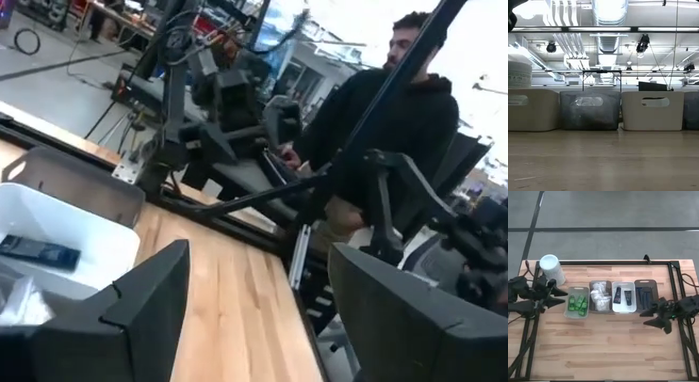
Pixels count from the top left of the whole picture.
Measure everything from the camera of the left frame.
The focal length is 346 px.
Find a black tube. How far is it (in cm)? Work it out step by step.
Pixel: (36, 251)
Opposite edges: (1, 243), (76, 262)
Apparent size = √((76 − 1)² + (262 − 243)²) = 77 px
Real size ≈ 10.1 cm
Distance = focal length × real size / apparent size = 346 × 10.1 / 77 = 45.4 cm
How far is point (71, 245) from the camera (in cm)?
49.7
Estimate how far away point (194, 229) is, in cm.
77.2
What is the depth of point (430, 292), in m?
0.072
